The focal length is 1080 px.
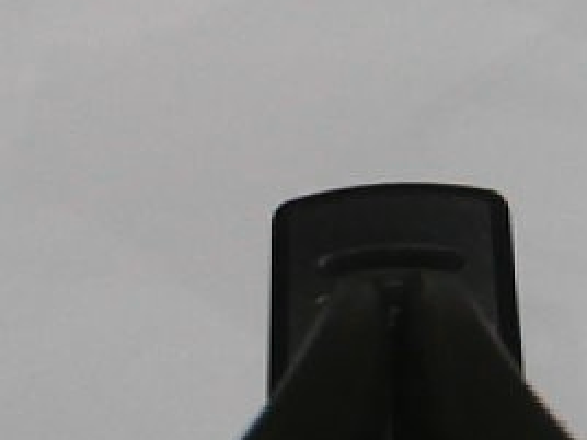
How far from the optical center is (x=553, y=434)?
8.6 cm

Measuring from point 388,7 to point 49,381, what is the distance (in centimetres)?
10.0

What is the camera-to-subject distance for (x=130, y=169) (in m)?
0.224

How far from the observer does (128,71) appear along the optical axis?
233mm

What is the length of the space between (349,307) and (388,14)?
0.130 meters

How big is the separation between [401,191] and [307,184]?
71 mm

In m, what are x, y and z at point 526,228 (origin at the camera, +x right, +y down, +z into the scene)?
(0.044, 0.002, 0.203)

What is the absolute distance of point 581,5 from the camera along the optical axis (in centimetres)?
21.9

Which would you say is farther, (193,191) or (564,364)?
(193,191)

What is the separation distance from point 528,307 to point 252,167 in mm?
61

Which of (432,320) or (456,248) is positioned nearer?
(432,320)

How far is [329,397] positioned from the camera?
0.092 m

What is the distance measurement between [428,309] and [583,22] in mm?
130

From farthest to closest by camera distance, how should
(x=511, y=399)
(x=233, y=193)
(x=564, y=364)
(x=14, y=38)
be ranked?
(x=14, y=38)
(x=233, y=193)
(x=564, y=364)
(x=511, y=399)

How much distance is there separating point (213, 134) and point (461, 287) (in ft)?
0.390

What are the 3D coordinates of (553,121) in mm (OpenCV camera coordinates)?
(51, -19, 210)

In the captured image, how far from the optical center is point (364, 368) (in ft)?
0.318

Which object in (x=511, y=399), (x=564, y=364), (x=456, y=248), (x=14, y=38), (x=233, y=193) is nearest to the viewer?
(x=511, y=399)

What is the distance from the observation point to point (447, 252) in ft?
0.454

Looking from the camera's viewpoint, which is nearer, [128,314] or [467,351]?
[467,351]

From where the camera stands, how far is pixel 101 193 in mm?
223

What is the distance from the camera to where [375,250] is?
0.141m

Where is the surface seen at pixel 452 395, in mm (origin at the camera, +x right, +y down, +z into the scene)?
(13, 15, 92)
